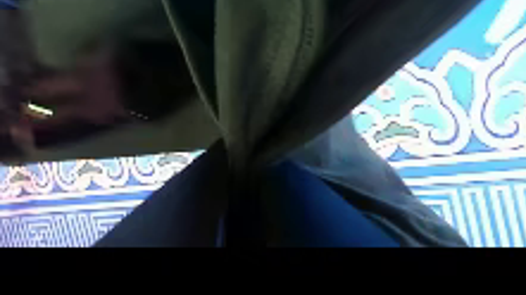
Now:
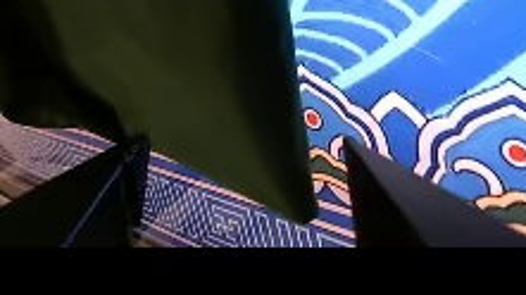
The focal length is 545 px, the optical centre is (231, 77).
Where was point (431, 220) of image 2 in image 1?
on the gripper
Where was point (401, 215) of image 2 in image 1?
on the gripper
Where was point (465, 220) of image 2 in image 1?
on the gripper
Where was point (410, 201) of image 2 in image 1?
on the gripper
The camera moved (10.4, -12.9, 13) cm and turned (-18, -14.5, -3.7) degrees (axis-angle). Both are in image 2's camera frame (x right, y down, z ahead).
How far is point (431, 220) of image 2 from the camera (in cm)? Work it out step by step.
In image 1: it moves with the camera, so can't triangulate
Estimated depth ≈ 14.0 cm
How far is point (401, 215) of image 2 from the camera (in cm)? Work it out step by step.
In image 1: it moves with the camera, so can't triangulate
Estimated depth ≈ 15.4 cm
